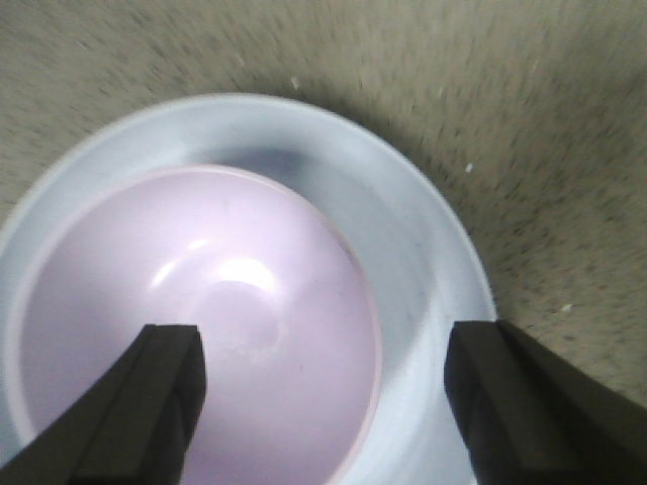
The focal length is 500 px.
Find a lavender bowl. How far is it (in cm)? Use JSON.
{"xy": [214, 248], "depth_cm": 23.4}
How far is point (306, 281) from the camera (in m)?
0.231
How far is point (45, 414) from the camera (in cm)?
19.0
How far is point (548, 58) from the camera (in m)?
0.264
